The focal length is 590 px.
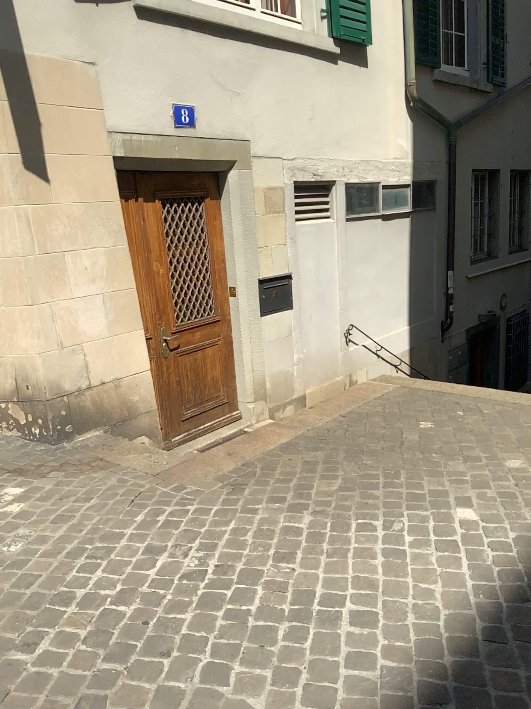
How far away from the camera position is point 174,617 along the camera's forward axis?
6.72 feet

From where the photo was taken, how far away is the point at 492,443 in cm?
347

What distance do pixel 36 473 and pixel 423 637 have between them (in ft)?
7.53

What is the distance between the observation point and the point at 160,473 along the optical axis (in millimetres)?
3273

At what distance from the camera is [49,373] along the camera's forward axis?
3.80m

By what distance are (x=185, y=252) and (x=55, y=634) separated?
3.44 m

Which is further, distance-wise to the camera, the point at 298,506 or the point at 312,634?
the point at 298,506

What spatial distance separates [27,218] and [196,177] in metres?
1.70

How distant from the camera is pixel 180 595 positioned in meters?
2.16

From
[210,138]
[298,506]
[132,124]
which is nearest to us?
[298,506]

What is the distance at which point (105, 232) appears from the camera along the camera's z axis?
13.3ft

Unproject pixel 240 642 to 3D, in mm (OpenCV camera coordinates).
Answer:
(-84, 941, 1918)

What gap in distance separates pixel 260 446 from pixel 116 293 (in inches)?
57.7

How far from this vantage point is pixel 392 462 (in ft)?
10.6

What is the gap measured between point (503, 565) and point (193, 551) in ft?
4.00

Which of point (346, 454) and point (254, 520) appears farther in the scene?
point (346, 454)

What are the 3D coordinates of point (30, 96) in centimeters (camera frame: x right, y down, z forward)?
(-139, -151, 349)

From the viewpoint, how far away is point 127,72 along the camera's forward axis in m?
4.15

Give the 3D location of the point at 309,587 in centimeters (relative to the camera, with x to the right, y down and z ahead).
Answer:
(16, 86, 217)

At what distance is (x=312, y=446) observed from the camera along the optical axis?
359 cm

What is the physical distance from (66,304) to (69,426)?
2.62 feet

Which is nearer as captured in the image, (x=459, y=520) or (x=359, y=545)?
(x=359, y=545)

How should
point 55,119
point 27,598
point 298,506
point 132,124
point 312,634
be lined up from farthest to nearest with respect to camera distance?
1. point 132,124
2. point 55,119
3. point 298,506
4. point 27,598
5. point 312,634
